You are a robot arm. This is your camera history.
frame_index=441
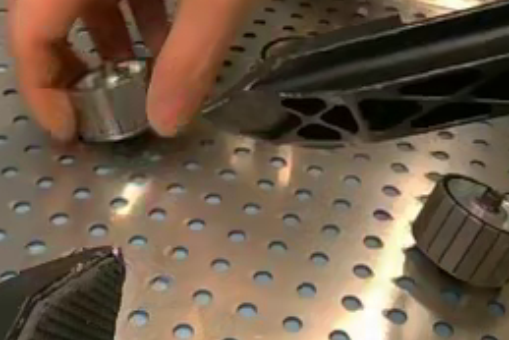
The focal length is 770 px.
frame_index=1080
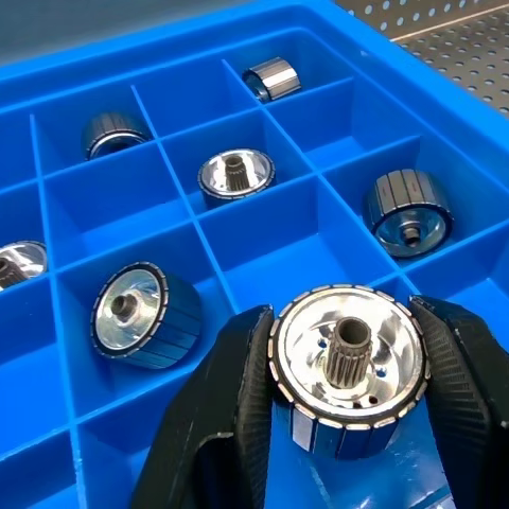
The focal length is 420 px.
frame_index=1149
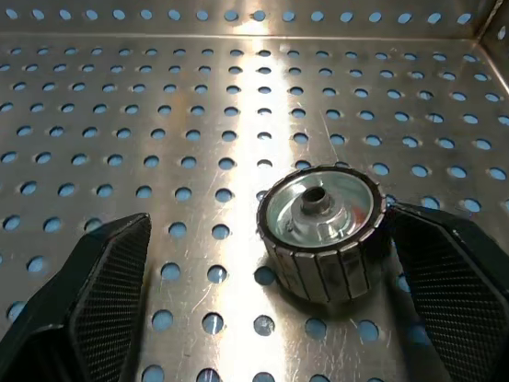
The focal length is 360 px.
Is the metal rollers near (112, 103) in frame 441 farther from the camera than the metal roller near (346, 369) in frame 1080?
yes
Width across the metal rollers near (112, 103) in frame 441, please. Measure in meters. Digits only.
0.025
